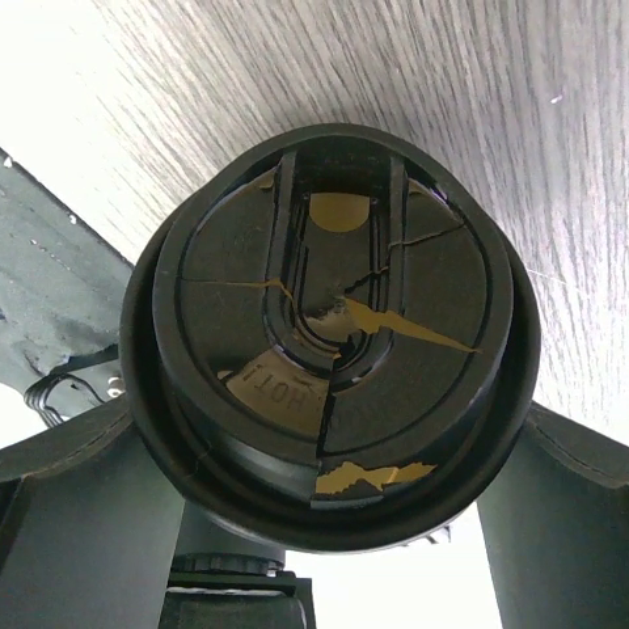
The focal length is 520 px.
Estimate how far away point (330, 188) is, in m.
0.113
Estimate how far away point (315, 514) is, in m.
0.088
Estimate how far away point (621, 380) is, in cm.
23.7
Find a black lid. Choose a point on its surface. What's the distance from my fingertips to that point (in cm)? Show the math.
Where the fingertips would meet: pixel (330, 376), depth ~ 14.9 cm
Black lid: pixel (333, 291), depth ~ 9.9 cm
Ahead = object depth - fingertip depth = 9.9 - 14.9 = -5.0 cm
Right of the fingertips ~ 0.2 cm
Down from the fingertips ~ -2.2 cm
Total distance = sqrt(ahead**2 + right**2 + down**2) = sqrt((-5.0)**2 + 0.2**2 + (-2.2)**2) = 5.5 cm
